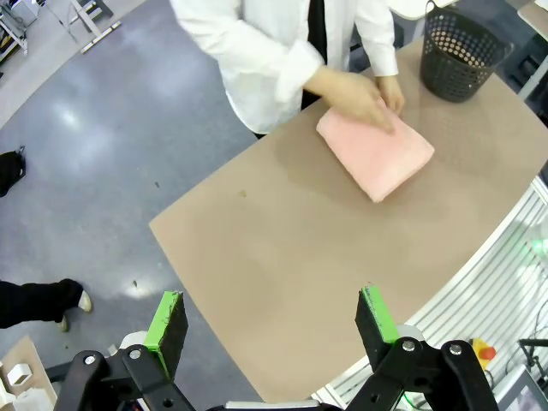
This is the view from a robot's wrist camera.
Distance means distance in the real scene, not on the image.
point (503, 22) to point (105, 98) dist: 3.67 meters
camera-to-point (457, 52) distance: 0.80 meters
point (183, 66) depth value: 2.15 meters
lens-to-point (105, 98) distance: 2.18 meters
foreground pick, point (52, 60) vs point (378, 184): point (378, 184)
point (31, 55) depth (from camera): 2.62 meters
